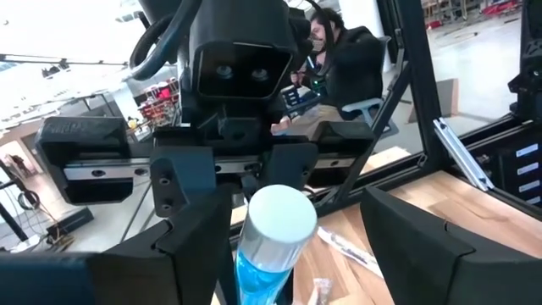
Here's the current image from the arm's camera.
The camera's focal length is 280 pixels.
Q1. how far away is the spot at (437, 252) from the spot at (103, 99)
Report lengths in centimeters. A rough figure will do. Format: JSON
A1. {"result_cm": 495}

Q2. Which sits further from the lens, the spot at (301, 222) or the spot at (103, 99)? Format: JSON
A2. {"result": "spot at (103, 99)"}

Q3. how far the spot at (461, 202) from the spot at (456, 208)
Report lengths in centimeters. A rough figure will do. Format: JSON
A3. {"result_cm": 2}

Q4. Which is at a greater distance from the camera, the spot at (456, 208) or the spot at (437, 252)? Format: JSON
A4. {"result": "spot at (456, 208)"}

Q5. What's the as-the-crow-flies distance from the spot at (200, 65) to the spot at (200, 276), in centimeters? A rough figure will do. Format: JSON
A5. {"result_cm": 10}

